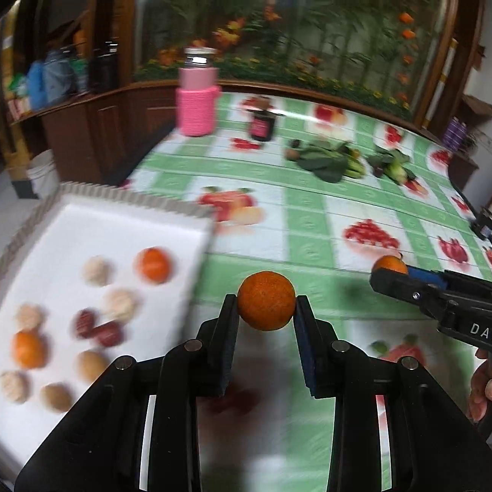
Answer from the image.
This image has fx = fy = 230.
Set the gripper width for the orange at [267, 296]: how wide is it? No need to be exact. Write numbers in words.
One inch.
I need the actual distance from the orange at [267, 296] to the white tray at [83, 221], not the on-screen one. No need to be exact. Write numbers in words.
Ten inches.
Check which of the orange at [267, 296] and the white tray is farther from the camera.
The white tray.
